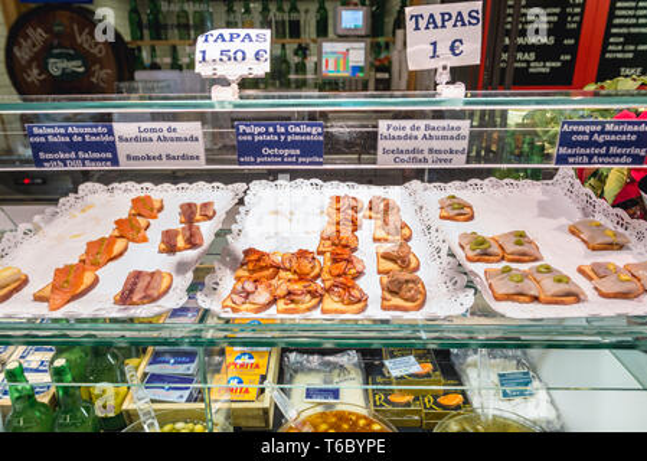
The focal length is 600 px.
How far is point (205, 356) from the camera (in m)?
0.868
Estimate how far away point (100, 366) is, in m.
0.973
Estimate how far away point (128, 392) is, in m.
0.930
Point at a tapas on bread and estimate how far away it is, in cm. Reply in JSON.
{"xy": [67, 285], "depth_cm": 92.1}
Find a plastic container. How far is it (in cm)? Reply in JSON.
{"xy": [327, 422], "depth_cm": 89.1}
